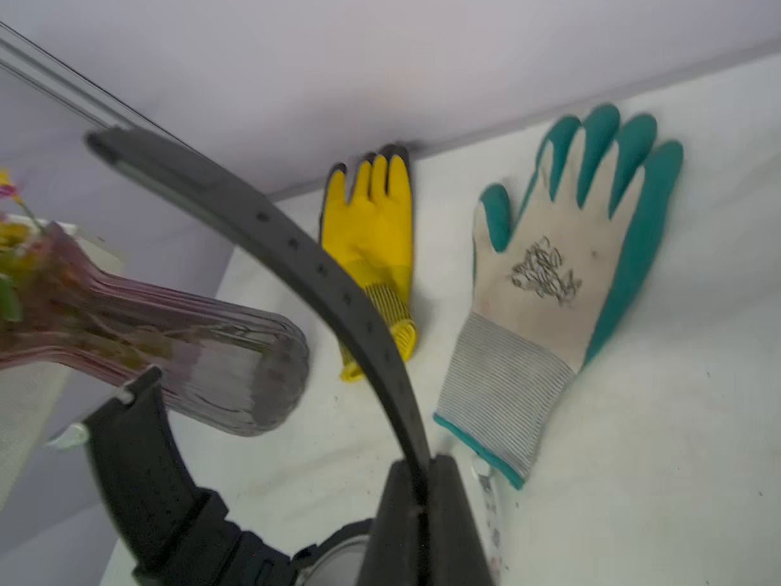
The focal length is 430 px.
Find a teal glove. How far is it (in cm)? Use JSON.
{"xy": [560, 265], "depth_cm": 26.5}
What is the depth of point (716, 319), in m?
0.22
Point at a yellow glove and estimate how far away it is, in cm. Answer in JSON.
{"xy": [369, 225], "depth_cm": 39.3}
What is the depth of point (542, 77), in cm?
34.5
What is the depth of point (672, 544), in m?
0.19
